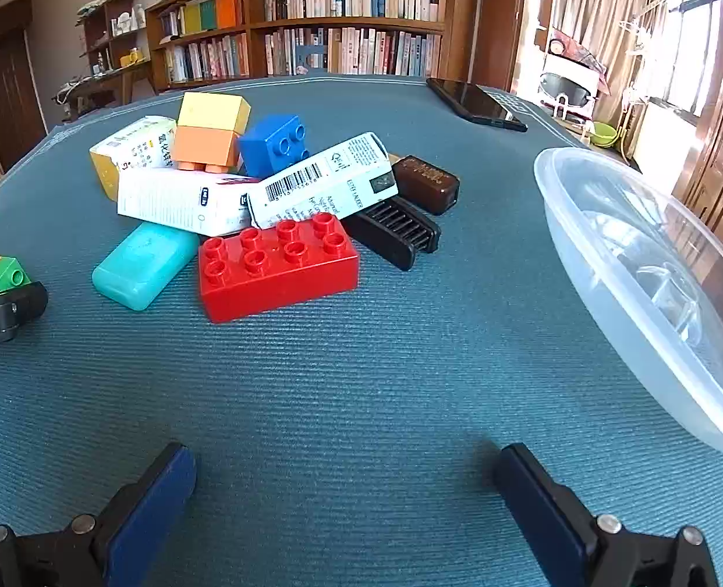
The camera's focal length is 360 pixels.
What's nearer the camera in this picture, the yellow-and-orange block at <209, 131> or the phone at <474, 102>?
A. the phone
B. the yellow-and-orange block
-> B
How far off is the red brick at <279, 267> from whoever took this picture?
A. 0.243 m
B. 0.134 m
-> B
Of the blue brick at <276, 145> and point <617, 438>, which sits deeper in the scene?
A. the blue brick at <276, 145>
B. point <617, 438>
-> A
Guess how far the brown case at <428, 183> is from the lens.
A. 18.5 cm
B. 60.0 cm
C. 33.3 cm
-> A
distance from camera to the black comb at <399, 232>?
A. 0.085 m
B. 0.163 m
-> B
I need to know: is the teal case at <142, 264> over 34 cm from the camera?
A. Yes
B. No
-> B
